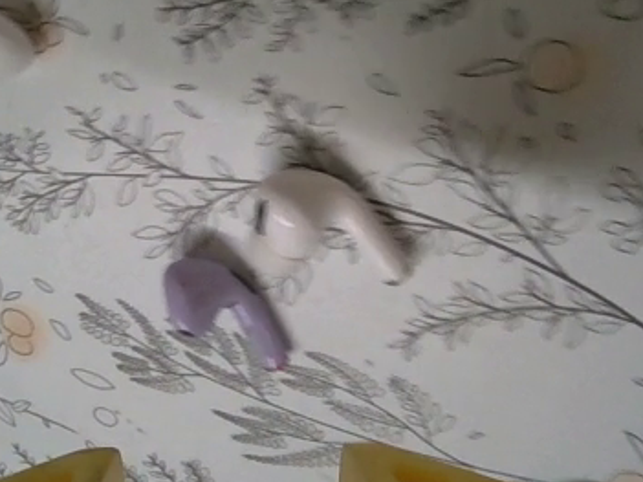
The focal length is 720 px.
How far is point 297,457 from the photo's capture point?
170mm

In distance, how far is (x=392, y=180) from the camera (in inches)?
5.38

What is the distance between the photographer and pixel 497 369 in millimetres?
151

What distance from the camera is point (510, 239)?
0.14 m

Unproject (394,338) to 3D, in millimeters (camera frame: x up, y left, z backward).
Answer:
(-20, -15, -152)

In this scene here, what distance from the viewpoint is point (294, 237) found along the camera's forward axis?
0.426 ft

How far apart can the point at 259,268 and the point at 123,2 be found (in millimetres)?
60

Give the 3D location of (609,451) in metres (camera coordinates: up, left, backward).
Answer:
(-0.042, -0.057, -0.155)

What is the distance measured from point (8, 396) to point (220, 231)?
0.08 metres

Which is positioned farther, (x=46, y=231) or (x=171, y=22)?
(x=46, y=231)

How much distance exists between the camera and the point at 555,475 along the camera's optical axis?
0.524ft

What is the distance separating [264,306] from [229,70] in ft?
0.17

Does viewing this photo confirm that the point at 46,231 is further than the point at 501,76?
Yes

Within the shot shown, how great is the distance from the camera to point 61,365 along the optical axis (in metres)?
0.17

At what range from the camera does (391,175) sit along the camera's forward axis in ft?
0.45

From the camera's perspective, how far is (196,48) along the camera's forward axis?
5.17 inches

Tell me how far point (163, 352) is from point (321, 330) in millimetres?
38

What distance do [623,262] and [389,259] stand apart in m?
0.04

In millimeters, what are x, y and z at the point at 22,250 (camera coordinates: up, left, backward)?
(-2, 69, -158)

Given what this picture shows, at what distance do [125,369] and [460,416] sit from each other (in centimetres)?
7.6
